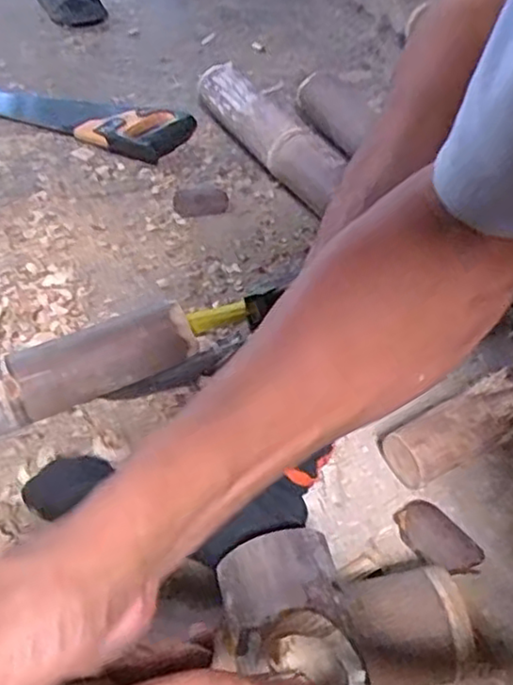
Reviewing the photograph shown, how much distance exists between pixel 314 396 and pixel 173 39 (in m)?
1.018

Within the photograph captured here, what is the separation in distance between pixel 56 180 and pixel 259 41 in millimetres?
491

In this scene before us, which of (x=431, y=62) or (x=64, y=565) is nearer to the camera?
(x=64, y=565)

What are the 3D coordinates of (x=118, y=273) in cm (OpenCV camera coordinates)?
(-16.0, -7.9, 78.3)

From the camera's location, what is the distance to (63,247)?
0.817 meters

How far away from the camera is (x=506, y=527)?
0.574 m

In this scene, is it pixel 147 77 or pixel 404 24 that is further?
pixel 404 24

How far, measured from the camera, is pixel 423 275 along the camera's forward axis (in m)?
0.312

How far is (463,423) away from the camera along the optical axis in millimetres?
580

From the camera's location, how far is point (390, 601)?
1.551ft

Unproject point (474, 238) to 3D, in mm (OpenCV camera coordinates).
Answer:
(102, -48, 314)

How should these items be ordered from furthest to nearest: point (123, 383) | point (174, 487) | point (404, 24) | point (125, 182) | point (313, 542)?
point (404, 24) → point (125, 182) → point (123, 383) → point (313, 542) → point (174, 487)

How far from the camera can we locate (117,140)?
3.089ft

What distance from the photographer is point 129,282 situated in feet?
2.528

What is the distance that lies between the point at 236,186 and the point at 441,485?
492 mm

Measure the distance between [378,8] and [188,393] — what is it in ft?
3.066

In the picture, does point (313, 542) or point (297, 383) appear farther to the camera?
point (313, 542)

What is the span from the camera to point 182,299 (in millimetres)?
760

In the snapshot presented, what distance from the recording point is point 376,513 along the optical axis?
58.5 centimetres

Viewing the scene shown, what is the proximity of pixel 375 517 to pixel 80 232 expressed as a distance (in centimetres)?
50.2

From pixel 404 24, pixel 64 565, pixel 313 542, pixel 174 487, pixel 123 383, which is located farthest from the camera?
pixel 404 24

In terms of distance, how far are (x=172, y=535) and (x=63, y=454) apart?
1.228 feet

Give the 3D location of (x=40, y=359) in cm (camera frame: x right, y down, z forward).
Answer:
(-19.1, 1.6, 59.6)
